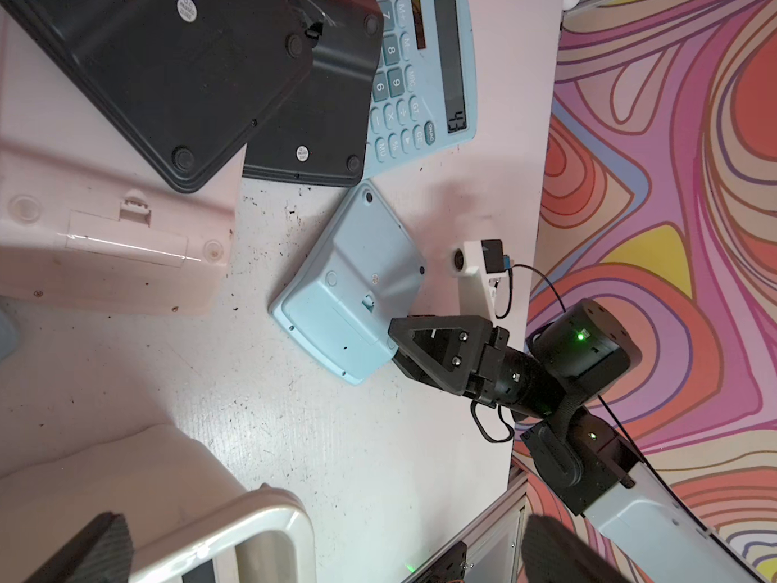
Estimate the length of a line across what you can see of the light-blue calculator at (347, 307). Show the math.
True span: about 14.4 cm
Opposite edges: (314, 356), (403, 225)
Span in pixels = sqrt((403 - 314)^2 + (356 - 225)^2) = 158 px
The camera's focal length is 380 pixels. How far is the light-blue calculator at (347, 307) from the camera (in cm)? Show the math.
Depth = focal length * true span / span in pixels = 380 * 14.4 / 158 = 34.6 cm
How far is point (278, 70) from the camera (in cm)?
22.1
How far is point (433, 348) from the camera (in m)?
0.334
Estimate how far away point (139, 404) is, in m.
0.256
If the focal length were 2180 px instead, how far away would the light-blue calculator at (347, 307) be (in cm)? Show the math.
Depth = focal length * true span / span in pixels = 2180 * 14.4 / 158 = 198.7 cm
